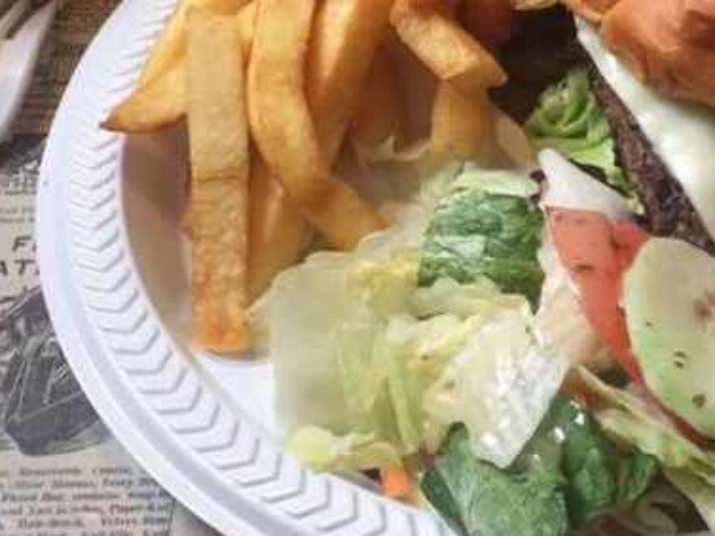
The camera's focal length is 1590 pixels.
**Which one is deeper in the image, the french fry located at <272, 230> or the cucumber slice located at <708, 355>? Reply in plain English.**
Looks like the french fry.

**What's the camera depth reading for the tomato slice located at <605, 286>? Reply in plain English.**
34.2 cm or so.

**Length of the straight line joining the french fry located at <272, 230> and the cucumber slice located at <708, 355>? Reply in plain English.**
It comes to 11.6 cm.

**Camera distance of the spot at pixel <662, 125>? Reply in plain English.**
36.9 cm or so.

**How far away does the spot at pixel <274, 23> sit from the point where this was shot? Reply in plain English.**
The depth is 37.2 cm.

**What depth does the camera see the spot at pixel <564, 474> at? Reply in plain English.**
Looks like 32.7 cm.

**For this image, determine the depth of the spot at pixel <133, 290>. Reply in plain English.**
I'd estimate 37.0 cm.

